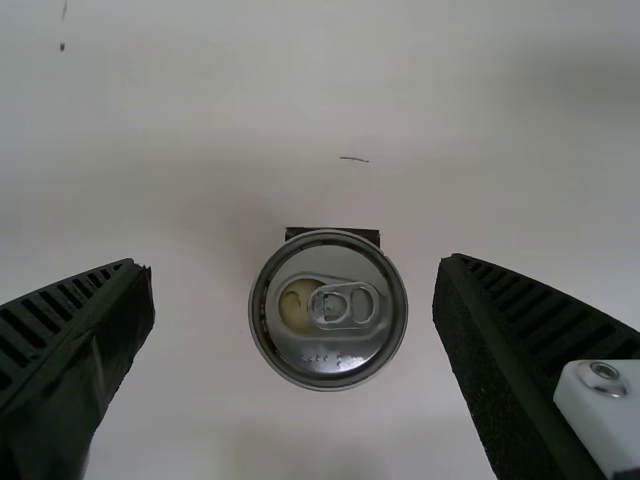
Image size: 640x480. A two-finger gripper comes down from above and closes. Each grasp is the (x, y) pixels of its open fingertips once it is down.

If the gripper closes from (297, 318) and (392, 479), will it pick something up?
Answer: No

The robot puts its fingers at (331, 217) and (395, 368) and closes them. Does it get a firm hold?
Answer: Yes

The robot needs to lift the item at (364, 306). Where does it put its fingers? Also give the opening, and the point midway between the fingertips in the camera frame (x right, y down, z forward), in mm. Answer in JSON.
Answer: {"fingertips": [[301, 217], [348, 406]], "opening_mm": 82, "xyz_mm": [2, 31, 166]}

